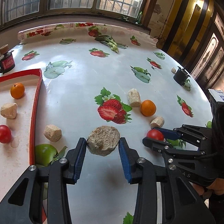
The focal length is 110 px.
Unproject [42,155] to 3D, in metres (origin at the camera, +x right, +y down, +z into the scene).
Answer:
(-0.104, 0.066, 0.126)

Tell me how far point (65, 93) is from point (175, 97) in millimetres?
330

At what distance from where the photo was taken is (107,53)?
366 millimetres

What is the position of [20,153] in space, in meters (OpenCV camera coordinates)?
(-0.142, 0.066, 0.111)

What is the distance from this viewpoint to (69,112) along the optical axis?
182 mm

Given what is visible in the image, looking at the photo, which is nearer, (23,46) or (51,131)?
(51,131)

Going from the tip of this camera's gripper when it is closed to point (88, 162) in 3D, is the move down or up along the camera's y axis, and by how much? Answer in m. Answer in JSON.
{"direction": "down", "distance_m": 0.040}

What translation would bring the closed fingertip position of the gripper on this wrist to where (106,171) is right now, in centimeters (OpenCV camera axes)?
(0.7, 5.2, 1.2)

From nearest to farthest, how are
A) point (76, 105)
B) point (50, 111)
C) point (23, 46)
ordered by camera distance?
point (50, 111) → point (76, 105) → point (23, 46)

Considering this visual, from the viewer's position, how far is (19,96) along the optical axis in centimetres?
15.6

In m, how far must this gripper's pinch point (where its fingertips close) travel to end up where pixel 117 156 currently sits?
0.051

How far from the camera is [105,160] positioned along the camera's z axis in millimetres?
151

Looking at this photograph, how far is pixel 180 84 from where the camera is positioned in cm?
38.9

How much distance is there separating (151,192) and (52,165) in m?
0.073

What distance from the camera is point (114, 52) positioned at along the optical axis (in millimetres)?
385

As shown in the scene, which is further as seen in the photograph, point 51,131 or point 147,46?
point 147,46

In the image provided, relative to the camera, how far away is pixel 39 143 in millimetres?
134

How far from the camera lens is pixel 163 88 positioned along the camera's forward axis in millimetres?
321

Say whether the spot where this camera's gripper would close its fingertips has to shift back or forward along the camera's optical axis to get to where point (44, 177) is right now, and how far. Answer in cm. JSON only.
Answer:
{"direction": "back", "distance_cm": 7.3}

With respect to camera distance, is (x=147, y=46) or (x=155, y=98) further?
(x=147, y=46)

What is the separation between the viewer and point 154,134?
0.571ft

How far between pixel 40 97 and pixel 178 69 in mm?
504

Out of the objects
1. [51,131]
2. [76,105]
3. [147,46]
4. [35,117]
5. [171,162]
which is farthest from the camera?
[147,46]

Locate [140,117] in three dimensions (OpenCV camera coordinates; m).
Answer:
(0.061, 0.012, 0.219)

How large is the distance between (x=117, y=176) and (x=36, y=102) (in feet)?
0.615

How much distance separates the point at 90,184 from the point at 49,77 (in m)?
0.248

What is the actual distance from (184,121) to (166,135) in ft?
0.442
